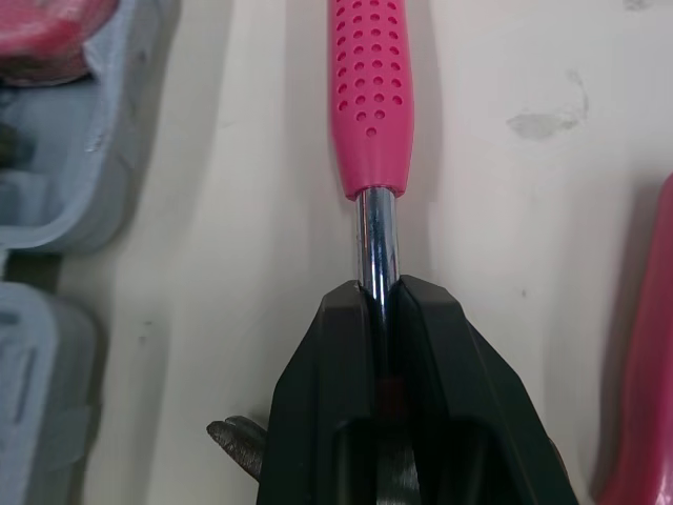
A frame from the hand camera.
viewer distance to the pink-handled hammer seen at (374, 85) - 10.2 cm
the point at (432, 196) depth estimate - 10.8 cm
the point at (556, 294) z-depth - 9.8 cm
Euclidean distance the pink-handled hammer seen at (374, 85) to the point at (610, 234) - 6.9 cm
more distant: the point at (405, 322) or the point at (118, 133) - the point at (118, 133)
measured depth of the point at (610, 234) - 10.1 cm
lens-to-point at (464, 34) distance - 12.0 cm
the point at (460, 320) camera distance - 7.3 cm
